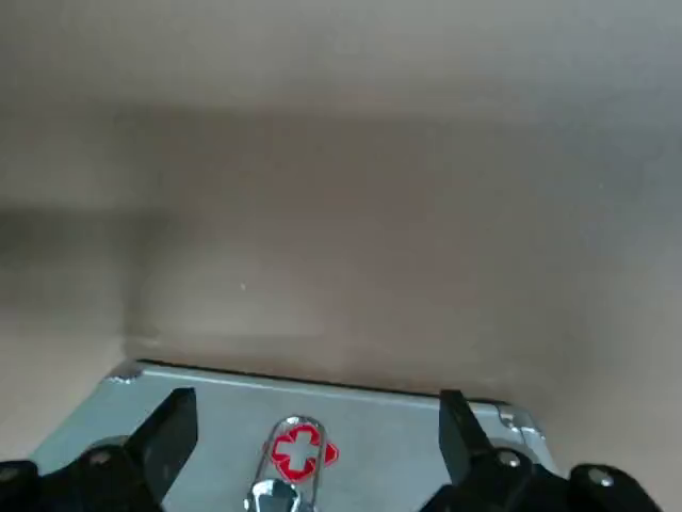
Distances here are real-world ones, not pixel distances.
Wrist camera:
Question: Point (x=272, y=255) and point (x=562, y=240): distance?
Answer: Roughly 14.5 centimetres in a straight line.

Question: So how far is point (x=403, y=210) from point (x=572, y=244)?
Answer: Around 8.4 centimetres, point to point.

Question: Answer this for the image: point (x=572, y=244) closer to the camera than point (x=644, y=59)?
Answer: no

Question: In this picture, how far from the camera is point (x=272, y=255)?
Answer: 21.8 centimetres.

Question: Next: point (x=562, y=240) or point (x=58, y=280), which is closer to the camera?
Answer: That would be point (x=562, y=240).

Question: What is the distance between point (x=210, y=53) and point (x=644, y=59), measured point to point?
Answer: I get 18.2 centimetres.

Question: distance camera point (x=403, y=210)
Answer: Somewhere near 20.1 centimetres.

